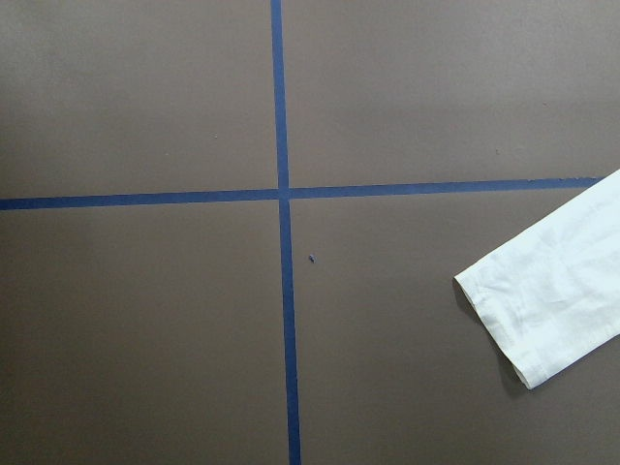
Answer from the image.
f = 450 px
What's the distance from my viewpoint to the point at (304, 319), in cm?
Maybe 40.0cm.

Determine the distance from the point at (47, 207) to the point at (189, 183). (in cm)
I get 12.7cm.

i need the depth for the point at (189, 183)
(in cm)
Depth: 41.2cm.

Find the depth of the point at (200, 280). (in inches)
Looks like 15.7in.

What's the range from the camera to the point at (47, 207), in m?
It's 0.402m away.

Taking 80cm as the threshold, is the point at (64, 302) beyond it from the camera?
No.

